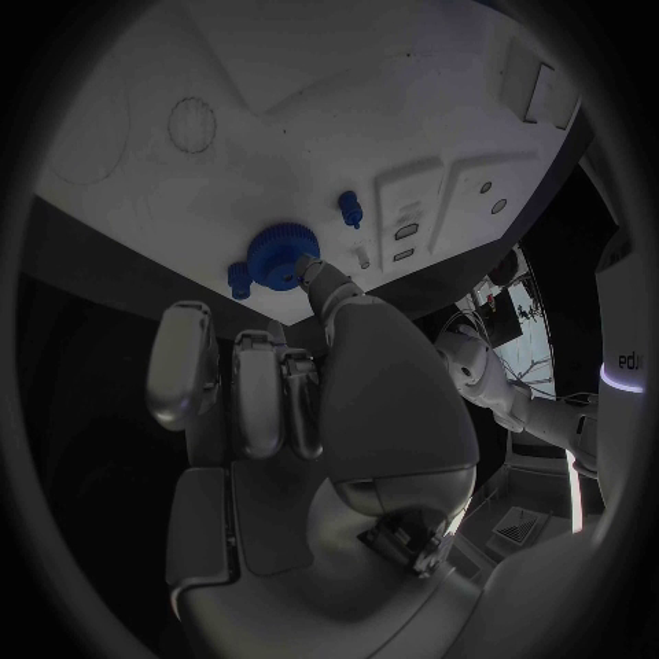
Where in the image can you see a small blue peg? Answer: (350,209)
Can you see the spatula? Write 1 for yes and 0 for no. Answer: 0
